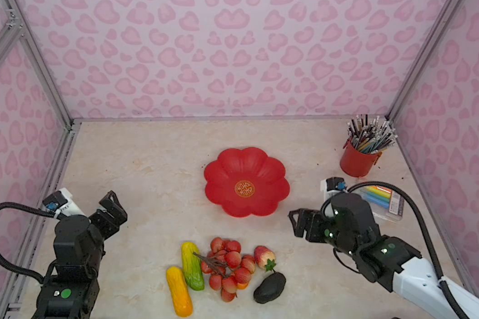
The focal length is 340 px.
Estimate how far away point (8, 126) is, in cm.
94.9
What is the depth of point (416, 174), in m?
1.132
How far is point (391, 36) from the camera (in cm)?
102.6
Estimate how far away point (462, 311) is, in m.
0.477
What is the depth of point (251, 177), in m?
1.072
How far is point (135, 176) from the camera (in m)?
1.081
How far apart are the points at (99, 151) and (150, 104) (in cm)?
24.1
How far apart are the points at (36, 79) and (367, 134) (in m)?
1.016
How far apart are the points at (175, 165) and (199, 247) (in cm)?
29.8
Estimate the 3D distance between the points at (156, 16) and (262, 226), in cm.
67.4
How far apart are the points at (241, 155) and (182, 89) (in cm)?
31.1
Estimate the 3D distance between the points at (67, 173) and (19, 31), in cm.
43.5
